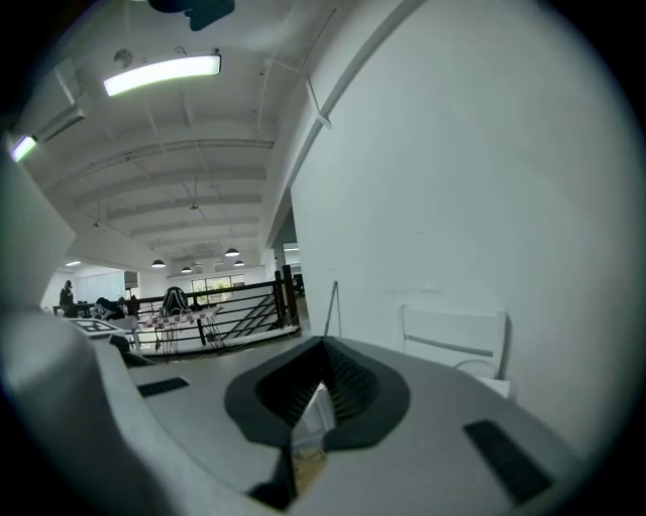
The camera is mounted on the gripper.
Input: the depth at the surface at (457, 214)? I need it in meters. Digits only.
Output: 0.34
Input: Which of the two, the surface at (281, 185) or the surface at (210, 210), is further from the camera?
Output: surface at (210, 210)
Input: Camera-to-surface at (207, 190) range? I need it in meters. Digits only.
Output: 3.20
Input: In the actual world, the surface at (193, 330) is how far from the surface at (457, 214)? I need it in meters. Digits only.
Output: 3.22
Input: Next: the surface at (305, 217) or the surface at (193, 330), which is closer to the camera?
Output: surface at (305, 217)
